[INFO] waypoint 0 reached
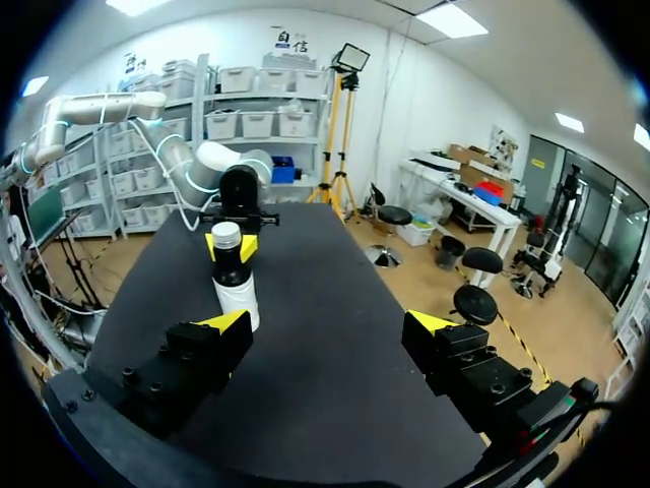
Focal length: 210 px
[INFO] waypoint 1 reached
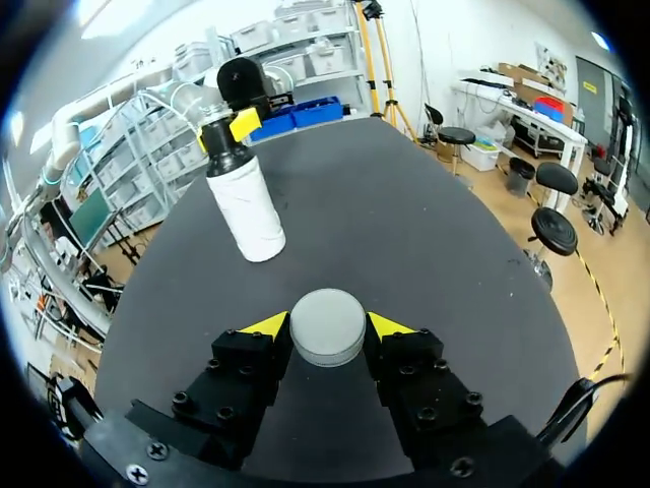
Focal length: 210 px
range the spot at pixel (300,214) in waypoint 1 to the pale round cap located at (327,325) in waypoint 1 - 0.25 m
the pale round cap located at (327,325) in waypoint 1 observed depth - 0.09 m
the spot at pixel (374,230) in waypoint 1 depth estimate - 0.27 m
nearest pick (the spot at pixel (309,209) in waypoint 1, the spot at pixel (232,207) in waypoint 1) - The spot at pixel (232,207) in waypoint 1
